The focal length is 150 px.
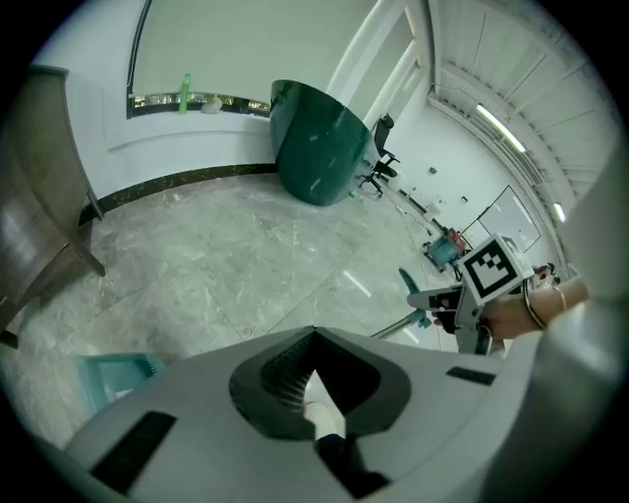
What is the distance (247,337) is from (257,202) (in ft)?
2.55

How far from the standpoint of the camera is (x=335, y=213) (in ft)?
3.93

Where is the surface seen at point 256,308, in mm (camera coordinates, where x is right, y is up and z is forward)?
(-206, -205, 510)

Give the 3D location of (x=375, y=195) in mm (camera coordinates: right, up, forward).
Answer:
(1006, 909, 2144)

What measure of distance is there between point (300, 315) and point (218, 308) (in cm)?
30.4

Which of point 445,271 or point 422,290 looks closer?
point 422,290

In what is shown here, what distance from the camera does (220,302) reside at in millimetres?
470

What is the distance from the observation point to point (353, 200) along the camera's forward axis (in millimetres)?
1563

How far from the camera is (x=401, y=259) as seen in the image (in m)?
1.18

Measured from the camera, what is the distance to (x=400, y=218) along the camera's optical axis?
6.384 feet

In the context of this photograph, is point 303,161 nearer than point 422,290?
Yes

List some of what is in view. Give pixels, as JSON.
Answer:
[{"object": "scoop", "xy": [113, 379]}]

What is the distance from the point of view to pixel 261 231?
2.497 feet

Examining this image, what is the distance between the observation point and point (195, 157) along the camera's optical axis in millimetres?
677

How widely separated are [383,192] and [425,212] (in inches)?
72.13

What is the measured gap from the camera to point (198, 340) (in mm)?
363

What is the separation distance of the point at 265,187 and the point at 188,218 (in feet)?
2.02

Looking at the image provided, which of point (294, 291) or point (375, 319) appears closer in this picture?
point (294, 291)
